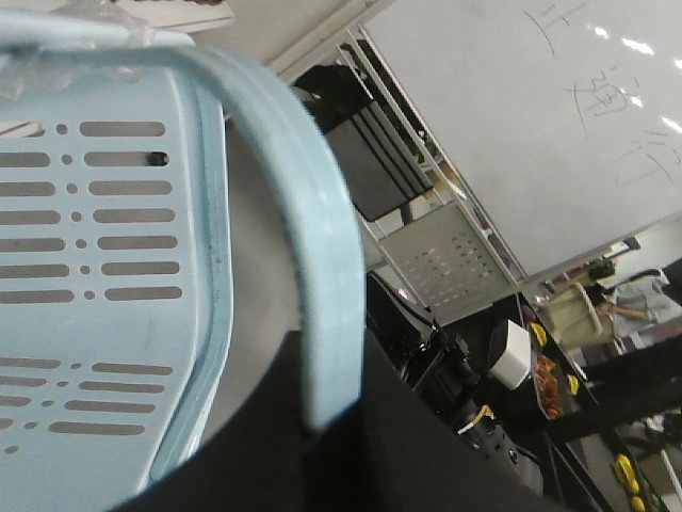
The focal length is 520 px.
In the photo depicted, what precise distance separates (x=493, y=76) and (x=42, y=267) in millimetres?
1621

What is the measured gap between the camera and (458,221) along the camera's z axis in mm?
1923

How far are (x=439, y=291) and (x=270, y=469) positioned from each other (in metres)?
2.072

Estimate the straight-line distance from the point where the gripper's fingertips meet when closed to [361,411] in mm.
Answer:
31

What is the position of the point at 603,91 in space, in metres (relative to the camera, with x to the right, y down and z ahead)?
(0.838, -0.442, 1.627)

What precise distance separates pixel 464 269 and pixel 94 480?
1878 mm

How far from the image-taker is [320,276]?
84 millimetres

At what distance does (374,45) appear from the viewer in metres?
1.698

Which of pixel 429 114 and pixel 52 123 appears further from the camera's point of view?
pixel 429 114

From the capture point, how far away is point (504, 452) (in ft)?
1.473

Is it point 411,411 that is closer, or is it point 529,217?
point 411,411

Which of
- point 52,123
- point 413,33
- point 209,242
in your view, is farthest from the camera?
point 413,33

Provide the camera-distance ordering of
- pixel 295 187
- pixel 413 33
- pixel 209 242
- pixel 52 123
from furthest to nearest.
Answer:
pixel 413 33 > pixel 209 242 > pixel 52 123 > pixel 295 187

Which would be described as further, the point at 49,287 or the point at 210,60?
the point at 49,287

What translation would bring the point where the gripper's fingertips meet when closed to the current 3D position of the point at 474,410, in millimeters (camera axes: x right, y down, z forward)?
(121, 117, 325)

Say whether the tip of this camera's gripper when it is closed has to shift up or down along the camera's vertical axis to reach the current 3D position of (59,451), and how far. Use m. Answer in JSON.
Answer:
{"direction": "down", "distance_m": 0.072}

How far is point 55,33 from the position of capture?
0.197 meters

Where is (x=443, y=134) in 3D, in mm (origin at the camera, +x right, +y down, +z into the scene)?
(386, -340, 1787)

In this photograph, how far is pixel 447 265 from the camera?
2018 millimetres

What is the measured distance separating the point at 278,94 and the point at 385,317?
384mm

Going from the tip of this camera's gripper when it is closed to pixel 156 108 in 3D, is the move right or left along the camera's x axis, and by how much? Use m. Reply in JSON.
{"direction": "left", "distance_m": 0.088}

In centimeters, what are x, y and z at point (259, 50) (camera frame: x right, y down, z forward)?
(-27.5, -72.2, 206.6)

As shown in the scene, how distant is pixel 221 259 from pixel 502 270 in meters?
1.810

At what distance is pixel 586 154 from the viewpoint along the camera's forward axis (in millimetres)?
1725

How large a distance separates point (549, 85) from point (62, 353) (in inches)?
66.06

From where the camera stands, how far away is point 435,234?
196.8 centimetres

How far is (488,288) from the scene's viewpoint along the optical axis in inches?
79.95
